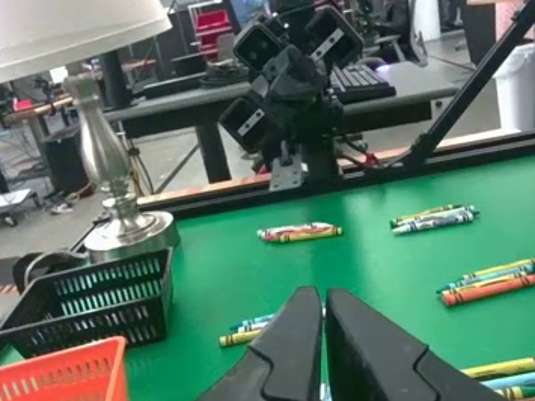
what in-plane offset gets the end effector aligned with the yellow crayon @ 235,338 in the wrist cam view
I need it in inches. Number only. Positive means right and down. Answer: [-1.9, 7.5]
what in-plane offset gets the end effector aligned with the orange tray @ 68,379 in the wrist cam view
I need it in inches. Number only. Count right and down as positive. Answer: [-6.8, 7.3]
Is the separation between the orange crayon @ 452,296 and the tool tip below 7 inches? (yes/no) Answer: No.
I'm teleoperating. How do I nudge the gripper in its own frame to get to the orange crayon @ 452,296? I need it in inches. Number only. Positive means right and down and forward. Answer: [5.5, 5.9, 11.1]
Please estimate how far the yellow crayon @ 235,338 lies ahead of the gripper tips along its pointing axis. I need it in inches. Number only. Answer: 11.0
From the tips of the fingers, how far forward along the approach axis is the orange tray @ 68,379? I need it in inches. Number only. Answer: 8.4
